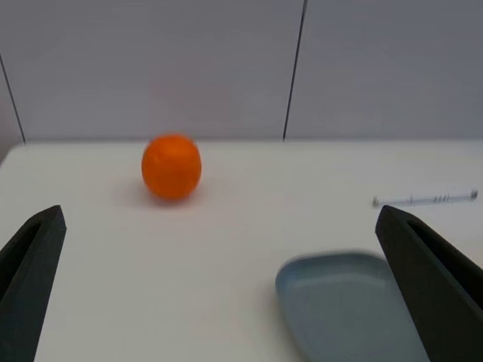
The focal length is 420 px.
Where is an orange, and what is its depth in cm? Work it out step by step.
Position in the image: (170, 167)
Endpoints: (171, 134), (171, 201)
Apparent size = 201 - 134 = 67 px
True size ≈ 7.9 cm
Depth = focal length * true size / apparent size = 420 * 7.9 / 67 = 49.5 cm
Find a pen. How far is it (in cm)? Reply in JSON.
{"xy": [424, 199], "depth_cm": 52.0}
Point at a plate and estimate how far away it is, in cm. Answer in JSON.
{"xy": [346, 314], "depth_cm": 38.2}
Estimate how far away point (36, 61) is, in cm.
55.2
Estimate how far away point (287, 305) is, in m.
0.38
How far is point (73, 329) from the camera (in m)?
0.38
